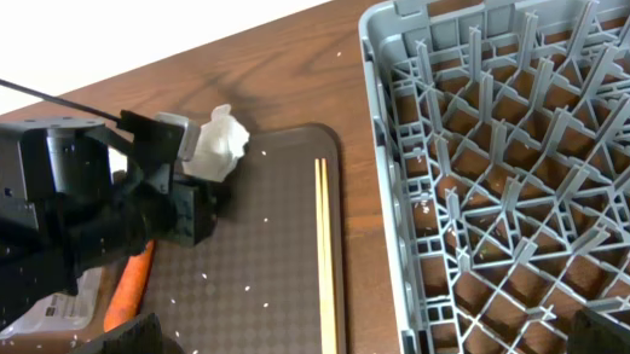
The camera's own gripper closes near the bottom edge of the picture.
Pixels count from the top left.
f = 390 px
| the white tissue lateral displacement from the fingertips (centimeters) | left 18.5 |
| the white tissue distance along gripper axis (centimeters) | 40.5 |
